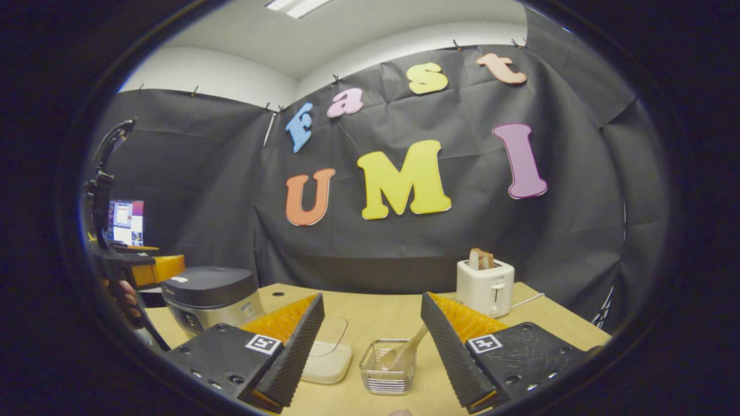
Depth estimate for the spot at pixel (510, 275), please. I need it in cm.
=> 38.4 cm from the camera.
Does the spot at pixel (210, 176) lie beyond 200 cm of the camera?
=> No
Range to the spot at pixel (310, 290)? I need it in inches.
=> Looks like 33.5 in.
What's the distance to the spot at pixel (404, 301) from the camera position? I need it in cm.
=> 64.9 cm or so.
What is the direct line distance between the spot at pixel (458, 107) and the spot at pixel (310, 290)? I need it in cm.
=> Best guess: 112.2 cm.
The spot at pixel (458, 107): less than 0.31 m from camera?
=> No
